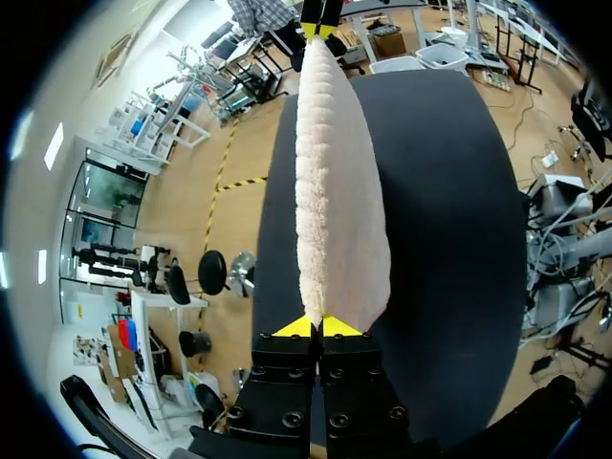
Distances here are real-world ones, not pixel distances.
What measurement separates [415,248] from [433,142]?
25.8cm

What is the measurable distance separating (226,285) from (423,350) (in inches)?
47.51

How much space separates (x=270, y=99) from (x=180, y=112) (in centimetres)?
256.4

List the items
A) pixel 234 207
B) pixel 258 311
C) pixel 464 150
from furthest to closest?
pixel 234 207
pixel 258 311
pixel 464 150

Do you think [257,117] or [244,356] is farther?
[257,117]

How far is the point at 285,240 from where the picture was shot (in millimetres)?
501

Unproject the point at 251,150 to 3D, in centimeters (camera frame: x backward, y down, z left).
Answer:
(-175.2, -82.6, 59.2)

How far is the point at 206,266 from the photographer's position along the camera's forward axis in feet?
3.97

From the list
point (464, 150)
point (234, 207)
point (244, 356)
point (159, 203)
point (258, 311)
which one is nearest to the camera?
point (464, 150)

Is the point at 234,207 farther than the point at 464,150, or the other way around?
the point at 234,207

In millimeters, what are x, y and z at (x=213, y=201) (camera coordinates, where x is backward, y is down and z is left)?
(-1863, -363, 1019)

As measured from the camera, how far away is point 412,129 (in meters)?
0.41

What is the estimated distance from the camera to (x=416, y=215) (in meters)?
0.38

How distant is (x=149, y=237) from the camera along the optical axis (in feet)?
8.64

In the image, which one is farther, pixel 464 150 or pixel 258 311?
pixel 258 311

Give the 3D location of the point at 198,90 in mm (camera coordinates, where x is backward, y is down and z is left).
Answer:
(-2573, -2740, 2156)

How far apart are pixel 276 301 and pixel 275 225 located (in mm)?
196

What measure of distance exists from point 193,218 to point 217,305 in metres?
1.05

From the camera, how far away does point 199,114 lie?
271.3cm

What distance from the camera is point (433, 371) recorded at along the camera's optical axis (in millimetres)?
293

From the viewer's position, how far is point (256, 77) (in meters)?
1.71

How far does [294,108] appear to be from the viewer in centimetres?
60.3

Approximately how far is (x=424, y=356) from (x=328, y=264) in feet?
1.22
